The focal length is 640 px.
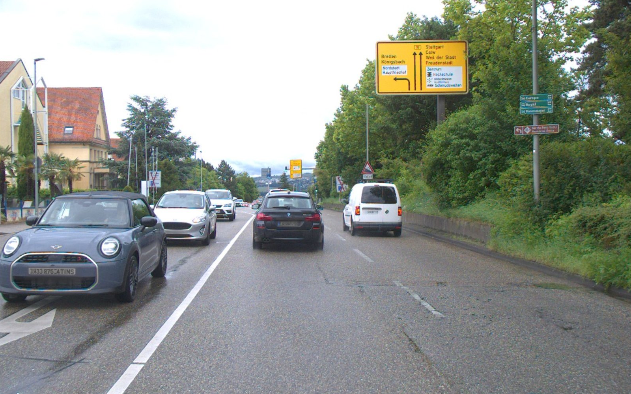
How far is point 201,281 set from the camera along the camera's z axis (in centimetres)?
1023

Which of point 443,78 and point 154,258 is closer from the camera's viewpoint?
point 154,258

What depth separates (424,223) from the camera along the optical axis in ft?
84.7

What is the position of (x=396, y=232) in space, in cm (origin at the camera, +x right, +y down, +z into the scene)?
(281, 119, 2227)

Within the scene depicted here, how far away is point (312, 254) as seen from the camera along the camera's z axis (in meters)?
15.0

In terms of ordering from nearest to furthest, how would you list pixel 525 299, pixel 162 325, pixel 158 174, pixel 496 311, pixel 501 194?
pixel 162 325
pixel 496 311
pixel 525 299
pixel 501 194
pixel 158 174

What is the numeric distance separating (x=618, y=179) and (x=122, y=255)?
11139 mm

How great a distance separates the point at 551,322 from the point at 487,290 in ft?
8.04

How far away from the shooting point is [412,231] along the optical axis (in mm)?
23405

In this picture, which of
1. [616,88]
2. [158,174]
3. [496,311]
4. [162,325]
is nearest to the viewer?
[162,325]

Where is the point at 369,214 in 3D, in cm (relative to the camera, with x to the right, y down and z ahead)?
(181, 57, 2132)

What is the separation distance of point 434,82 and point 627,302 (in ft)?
55.9

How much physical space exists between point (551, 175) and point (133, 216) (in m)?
10.1

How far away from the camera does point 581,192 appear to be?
14849 millimetres

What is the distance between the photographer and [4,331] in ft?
21.5

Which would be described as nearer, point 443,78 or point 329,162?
point 443,78

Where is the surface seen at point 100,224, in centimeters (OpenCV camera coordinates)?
(-305, 37, 898)

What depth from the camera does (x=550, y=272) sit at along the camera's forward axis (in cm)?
1199

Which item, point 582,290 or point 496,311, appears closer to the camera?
point 496,311

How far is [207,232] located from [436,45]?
12542 mm

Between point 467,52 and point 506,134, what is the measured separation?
9.61m

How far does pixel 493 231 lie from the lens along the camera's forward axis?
55.9 feet

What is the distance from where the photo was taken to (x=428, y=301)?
8838 mm
